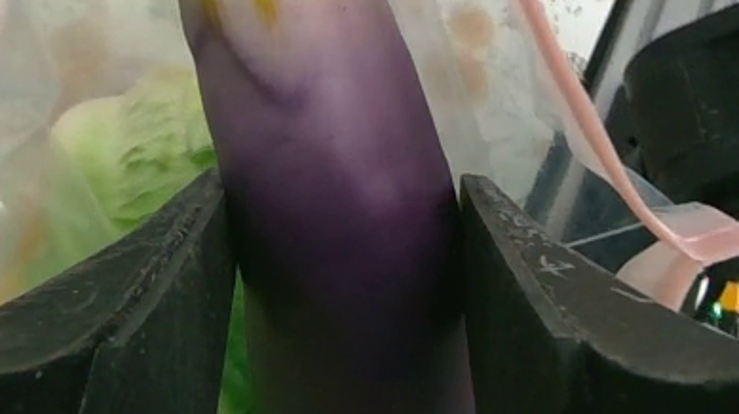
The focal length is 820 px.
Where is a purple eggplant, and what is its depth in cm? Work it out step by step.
Pixel: (329, 154)
Edge pixels: (212, 140), (426, 102)
Apparent span = √((426 − 212)² + (140 − 102)²) = 217 px
Physical span ≈ 3.4 cm
Distance from the camera = focal length × physical span ÷ apparent span = 820 × 3.4 ÷ 217 = 12.8 cm
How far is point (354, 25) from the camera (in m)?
0.121
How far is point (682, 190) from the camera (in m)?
0.305
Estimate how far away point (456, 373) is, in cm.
13.9
